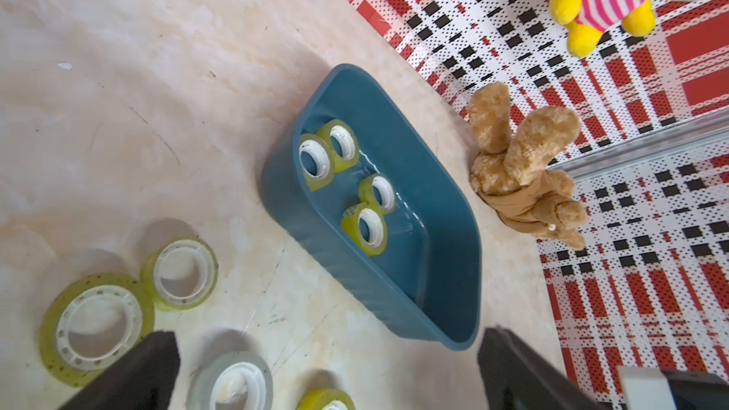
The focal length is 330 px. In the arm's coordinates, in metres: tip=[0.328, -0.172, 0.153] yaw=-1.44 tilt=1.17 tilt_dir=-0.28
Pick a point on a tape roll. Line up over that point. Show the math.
Tape roll: pixel (99, 316)
Spot straight below the gripper: (155, 358)
Error right in the image: about -0.033 m
Error up in the image: about 0.017 m
Image right, in the arm's axes = (cos(yaw), sin(yaw)) = (cos(-1.44), sin(-1.44)) = (0.130, -0.991)
Image up, in the arm's axes = (-sin(yaw), cos(yaw)) = (0.991, 0.130)
Move = error right * image right + error up * image up = -0.033 * (0.130, -0.991) + 0.017 * (0.991, 0.130) = (0.013, 0.035) m
Goal = tip + move = (0.328, -0.172) + (0.013, 0.035) = (0.341, -0.137) m
Distance to move = sqrt(0.013^2 + 0.035^2) = 0.037 m
Lined up before moving (within 0.02 m)? 0.037 >= 0.02, so no
